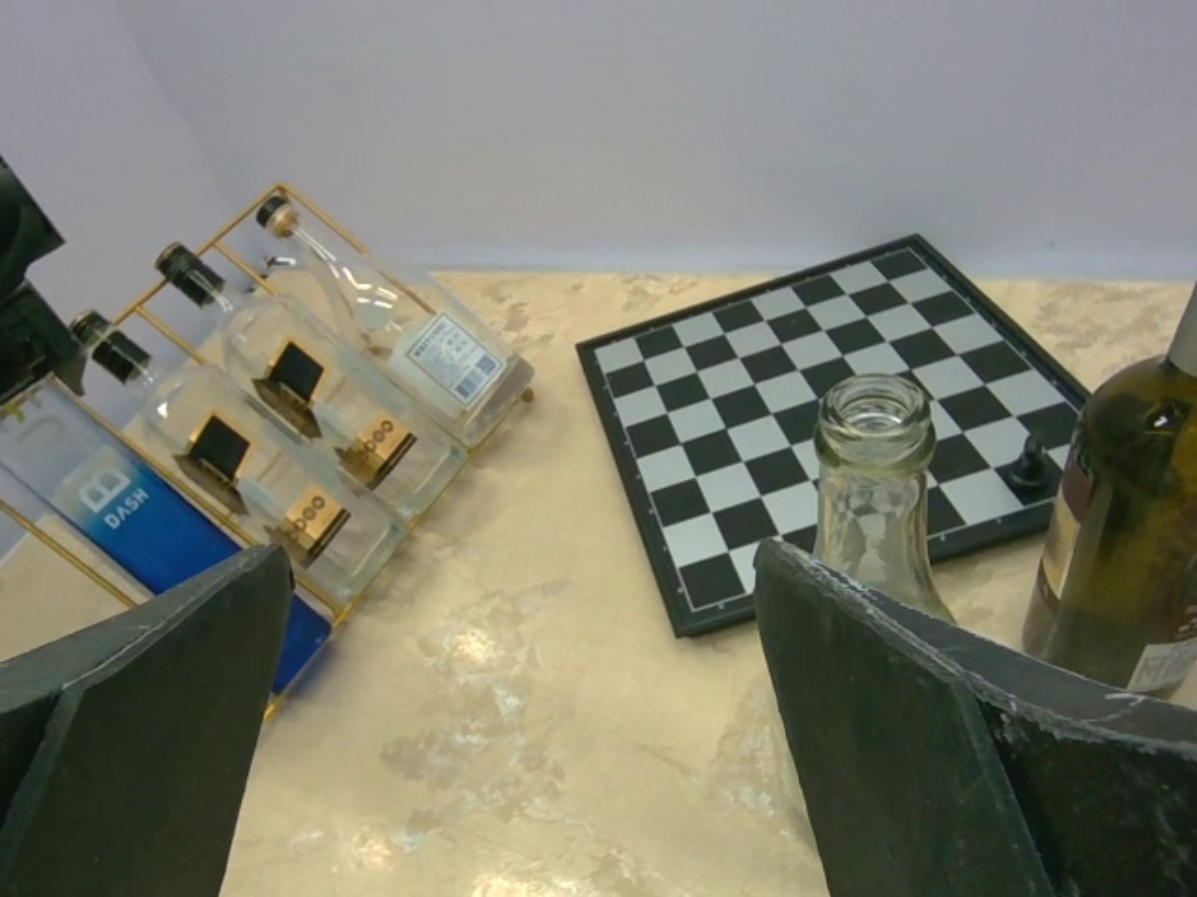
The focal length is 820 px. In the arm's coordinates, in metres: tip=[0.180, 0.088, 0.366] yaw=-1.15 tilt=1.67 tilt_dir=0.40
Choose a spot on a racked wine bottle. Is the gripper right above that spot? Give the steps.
Racked wine bottle: at (1177, 484)
Going straight down, the gripper lands: below the image
Offset right in the image ≈ 0.212 m
Offset up in the image ≈ 0.130 m
Image right, in the arm's axes = (cos(yaw), sin(yaw)) = (cos(-1.15), sin(-1.15)) = (0.408, -0.913)
Image up, in the arm's axes = (-sin(yaw), cos(yaw)) = (0.913, 0.408)
Move = offset right × image right + offset up × image up = 0.212 × (0.408, -0.913) + 0.130 × (0.913, 0.408) = (0.205, -0.141) m
Goal = tip + move = (0.180, 0.088) + (0.205, -0.141) = (0.385, -0.053) m
Distance to move = √(0.205² + (-0.141)²) = 0.249 m
Lined up (within 0.02 m)? 0.249 ≥ 0.02, so no
